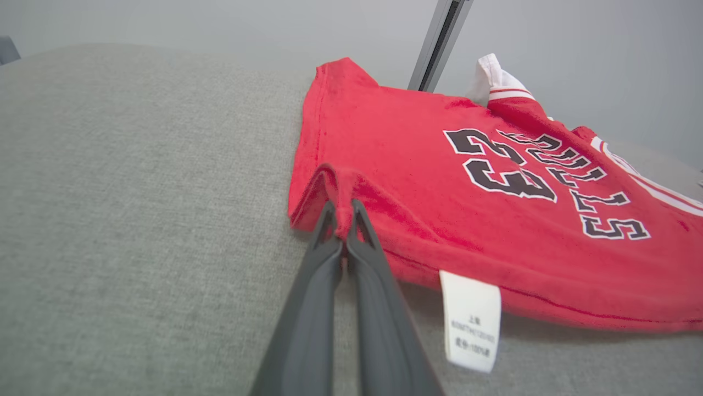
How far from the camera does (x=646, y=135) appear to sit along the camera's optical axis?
28.81 inches

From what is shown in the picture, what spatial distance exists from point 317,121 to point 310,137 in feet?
0.09

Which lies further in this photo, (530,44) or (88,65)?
(530,44)

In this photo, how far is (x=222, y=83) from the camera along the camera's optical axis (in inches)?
11.01

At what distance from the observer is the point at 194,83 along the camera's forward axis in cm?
26.8

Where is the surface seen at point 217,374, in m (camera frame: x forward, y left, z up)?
(0.105, 0.053, -0.074)

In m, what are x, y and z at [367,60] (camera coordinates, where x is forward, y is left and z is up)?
(0.629, -0.038, 0.303)

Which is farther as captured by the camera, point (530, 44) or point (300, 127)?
point (530, 44)

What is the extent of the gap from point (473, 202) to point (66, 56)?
0.45m

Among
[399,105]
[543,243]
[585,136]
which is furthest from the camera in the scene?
[585,136]

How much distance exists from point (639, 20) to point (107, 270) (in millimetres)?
973

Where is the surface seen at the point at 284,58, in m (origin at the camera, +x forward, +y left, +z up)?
(0.624, 0.154, 0.305)

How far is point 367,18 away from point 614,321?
0.63m

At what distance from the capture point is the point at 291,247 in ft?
0.49

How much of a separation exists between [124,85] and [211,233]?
20.7 cm

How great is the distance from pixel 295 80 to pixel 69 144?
220 mm

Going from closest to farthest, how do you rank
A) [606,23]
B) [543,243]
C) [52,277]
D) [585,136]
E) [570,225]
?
[52,277]
[543,243]
[570,225]
[585,136]
[606,23]

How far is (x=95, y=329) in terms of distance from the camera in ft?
0.35

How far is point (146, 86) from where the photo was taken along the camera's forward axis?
0.25 metres

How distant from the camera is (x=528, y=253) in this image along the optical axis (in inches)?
6.76

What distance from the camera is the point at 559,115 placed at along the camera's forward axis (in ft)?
2.35

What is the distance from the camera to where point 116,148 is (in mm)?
178

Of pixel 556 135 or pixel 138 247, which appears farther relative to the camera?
pixel 556 135
